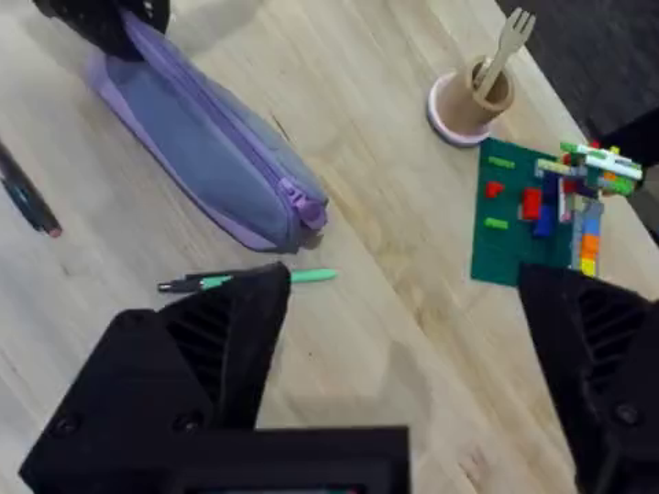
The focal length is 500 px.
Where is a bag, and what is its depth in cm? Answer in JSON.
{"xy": [238, 170], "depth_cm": 36.5}
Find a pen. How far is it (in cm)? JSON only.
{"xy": [18, 185], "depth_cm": 37.9}
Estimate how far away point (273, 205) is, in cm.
36.7
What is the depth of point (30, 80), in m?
0.405
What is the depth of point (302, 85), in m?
0.488
